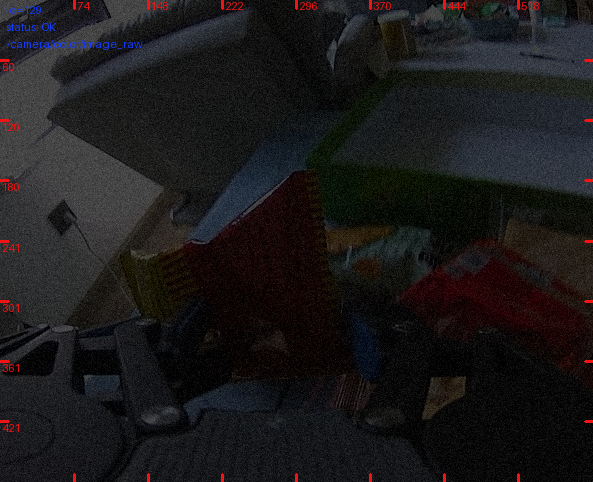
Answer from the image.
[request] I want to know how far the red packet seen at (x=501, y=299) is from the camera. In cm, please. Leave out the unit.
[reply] 15.7
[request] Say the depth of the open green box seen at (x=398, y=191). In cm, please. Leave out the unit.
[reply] 29.7
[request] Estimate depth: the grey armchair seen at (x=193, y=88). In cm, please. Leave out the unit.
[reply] 59.6
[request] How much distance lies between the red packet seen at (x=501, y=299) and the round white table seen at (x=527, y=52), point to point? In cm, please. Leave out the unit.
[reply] 88.6
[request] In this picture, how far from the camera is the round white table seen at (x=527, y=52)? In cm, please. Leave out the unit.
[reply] 73.0
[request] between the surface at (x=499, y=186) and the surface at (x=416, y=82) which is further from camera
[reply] surface at (x=416, y=82)
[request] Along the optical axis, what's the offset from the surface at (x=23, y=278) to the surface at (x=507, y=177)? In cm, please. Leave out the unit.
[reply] -58.6
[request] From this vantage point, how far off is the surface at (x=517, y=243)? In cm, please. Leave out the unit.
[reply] 20.5
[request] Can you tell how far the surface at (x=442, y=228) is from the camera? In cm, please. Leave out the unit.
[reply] 29.2
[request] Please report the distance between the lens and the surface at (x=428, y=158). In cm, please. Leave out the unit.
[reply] 38.8
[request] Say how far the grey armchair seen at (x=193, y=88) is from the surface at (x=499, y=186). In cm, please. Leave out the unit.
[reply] 52.9
